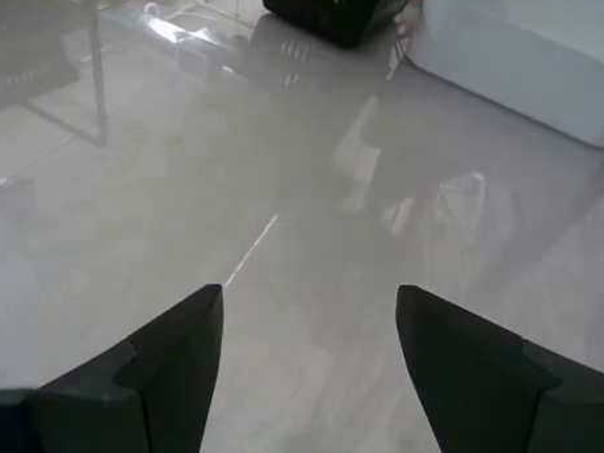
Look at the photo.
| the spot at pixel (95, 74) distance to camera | 0.237 m |
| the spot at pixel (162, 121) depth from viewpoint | 0.226 m |
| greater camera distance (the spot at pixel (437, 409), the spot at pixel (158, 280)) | The spot at pixel (158, 280) |
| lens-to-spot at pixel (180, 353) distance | 0.070 m |
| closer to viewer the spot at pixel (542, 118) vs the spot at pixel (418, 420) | The spot at pixel (418, 420) |
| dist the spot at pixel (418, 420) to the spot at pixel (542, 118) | 0.280 m |
